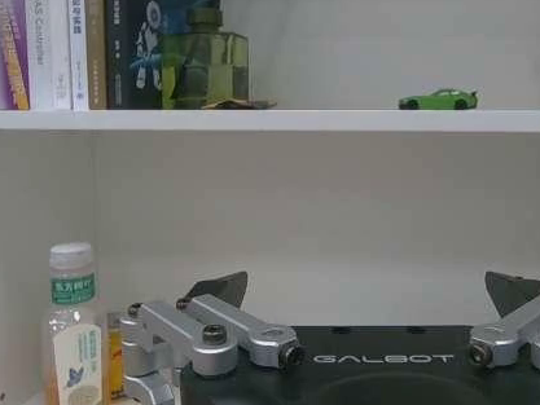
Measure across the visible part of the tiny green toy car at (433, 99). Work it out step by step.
Real span ≈ 7.8 cm
Edges: (402, 99), (477, 99)
Apparent span = 477 - 402 = 75 px
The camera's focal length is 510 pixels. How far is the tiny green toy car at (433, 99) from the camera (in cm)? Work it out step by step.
Distance from the camera = focal length × real span / apparent span = 510 × 7.8 / 75 = 53.0 cm
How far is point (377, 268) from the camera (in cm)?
70.3
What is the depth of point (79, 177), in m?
0.703
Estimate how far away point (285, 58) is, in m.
0.689
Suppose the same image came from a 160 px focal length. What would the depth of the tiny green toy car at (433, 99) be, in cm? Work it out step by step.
Distance from the camera = focal length × real span / apparent span = 160 × 7.8 / 75 = 16.6 cm
